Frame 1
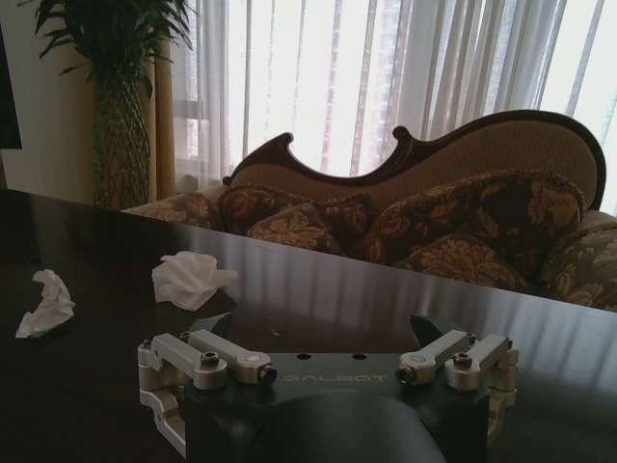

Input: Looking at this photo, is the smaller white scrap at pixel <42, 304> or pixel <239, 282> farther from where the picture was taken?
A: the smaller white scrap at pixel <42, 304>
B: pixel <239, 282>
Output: B: pixel <239, 282>
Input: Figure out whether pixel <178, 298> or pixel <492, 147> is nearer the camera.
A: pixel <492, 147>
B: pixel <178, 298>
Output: B: pixel <178, 298>
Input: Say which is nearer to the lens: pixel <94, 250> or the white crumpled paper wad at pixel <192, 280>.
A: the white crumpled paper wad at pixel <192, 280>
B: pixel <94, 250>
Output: A: the white crumpled paper wad at pixel <192, 280>
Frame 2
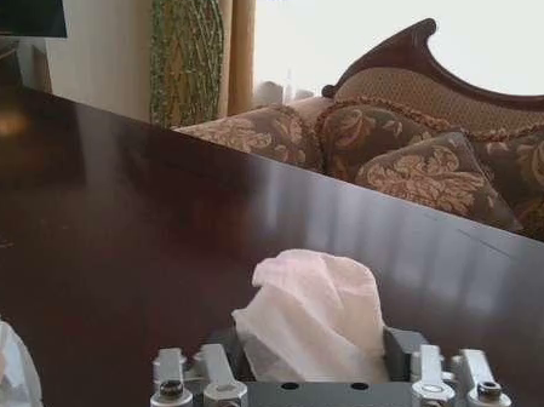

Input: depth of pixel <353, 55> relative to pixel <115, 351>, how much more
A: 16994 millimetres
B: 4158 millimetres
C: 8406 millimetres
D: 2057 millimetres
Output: D: 2057 millimetres
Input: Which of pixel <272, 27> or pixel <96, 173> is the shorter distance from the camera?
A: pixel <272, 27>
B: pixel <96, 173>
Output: B: pixel <96, 173>
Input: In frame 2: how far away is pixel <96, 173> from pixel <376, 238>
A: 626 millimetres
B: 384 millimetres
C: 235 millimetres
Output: C: 235 millimetres
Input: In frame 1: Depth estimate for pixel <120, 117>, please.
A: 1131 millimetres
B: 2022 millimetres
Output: B: 2022 millimetres
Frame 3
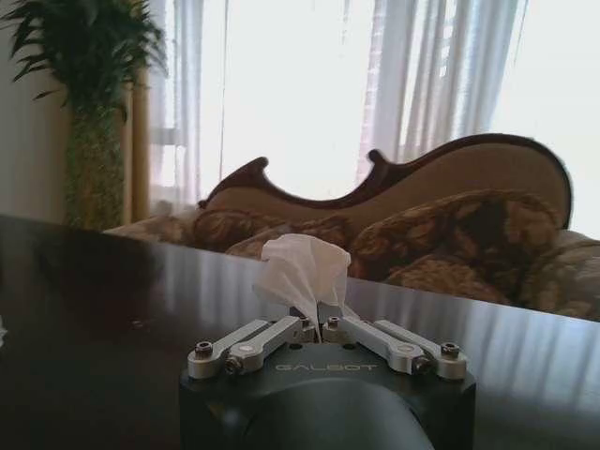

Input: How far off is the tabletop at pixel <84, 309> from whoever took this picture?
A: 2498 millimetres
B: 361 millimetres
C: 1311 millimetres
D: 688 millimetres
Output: B: 361 millimetres
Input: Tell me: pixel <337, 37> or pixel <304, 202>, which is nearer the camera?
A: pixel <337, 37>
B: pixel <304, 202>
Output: B: pixel <304, 202>
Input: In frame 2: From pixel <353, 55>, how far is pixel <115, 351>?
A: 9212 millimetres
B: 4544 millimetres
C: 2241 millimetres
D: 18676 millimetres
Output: C: 2241 millimetres
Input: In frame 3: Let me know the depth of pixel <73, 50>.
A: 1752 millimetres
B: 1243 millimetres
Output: A: 1752 millimetres
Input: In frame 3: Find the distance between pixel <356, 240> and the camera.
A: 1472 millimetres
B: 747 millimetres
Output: A: 1472 millimetres
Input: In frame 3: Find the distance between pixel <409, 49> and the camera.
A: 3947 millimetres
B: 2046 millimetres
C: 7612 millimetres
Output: B: 2046 millimetres
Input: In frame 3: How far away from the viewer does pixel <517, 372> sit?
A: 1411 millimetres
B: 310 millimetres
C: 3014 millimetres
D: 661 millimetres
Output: B: 310 millimetres
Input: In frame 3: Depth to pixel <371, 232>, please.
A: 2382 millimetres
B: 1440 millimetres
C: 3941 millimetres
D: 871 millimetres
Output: B: 1440 millimetres
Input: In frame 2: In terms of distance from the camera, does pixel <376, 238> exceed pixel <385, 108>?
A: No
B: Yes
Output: A: No
